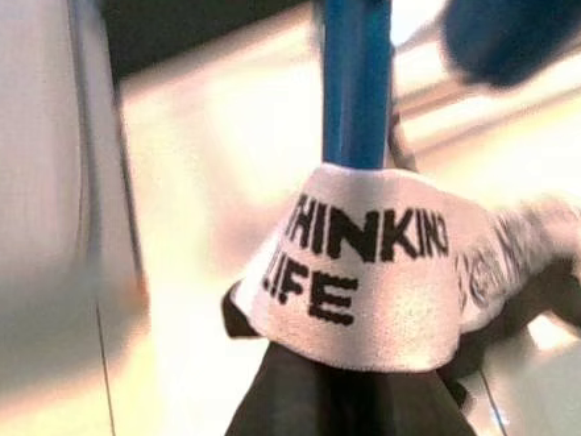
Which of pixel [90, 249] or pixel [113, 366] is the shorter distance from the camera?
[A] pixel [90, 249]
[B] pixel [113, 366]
A
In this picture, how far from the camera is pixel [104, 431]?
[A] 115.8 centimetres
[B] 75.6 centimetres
B
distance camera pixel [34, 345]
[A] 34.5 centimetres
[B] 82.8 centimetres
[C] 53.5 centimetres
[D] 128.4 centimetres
B
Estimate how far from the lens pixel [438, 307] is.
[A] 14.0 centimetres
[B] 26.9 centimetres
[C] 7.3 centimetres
C
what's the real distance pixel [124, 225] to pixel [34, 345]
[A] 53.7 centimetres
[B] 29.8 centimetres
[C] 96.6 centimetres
B
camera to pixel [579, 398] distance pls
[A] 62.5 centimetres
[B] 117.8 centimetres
A
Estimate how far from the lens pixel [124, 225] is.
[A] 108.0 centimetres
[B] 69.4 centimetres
B
